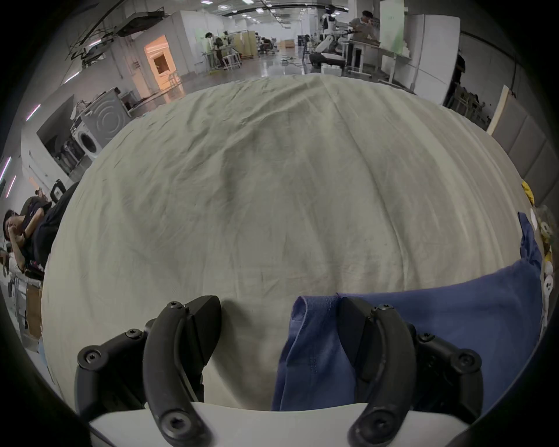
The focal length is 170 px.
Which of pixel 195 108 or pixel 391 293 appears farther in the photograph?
pixel 195 108

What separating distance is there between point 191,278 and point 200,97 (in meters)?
0.509

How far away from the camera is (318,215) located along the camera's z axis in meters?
0.133

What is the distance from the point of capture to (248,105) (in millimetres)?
262

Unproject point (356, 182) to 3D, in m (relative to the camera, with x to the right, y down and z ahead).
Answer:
(0.074, -0.040, 0.146)

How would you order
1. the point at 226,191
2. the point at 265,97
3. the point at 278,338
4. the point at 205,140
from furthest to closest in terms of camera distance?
the point at 265,97 → the point at 205,140 → the point at 226,191 → the point at 278,338

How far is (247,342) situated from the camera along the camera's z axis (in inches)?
3.59

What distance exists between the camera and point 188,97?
39.5cm

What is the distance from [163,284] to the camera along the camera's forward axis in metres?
0.113

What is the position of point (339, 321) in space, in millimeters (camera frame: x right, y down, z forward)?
(41, 66, 96)

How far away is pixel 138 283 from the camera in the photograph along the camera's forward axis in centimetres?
11.4

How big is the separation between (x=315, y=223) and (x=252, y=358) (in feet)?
0.360

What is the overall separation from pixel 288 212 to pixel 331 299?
75 millimetres

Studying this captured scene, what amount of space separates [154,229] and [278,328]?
0.501 feet

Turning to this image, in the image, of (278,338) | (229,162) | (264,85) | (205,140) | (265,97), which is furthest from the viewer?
(264,85)

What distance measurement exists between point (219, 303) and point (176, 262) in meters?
0.055

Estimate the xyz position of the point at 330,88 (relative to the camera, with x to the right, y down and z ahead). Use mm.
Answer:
(122, -328, 299)

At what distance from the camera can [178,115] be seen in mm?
308

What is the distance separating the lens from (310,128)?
0.650 ft

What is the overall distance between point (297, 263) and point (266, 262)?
2.2 centimetres

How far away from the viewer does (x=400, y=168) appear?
0.153 m

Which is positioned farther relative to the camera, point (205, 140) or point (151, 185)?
point (205, 140)

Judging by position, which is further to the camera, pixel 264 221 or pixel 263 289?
pixel 264 221
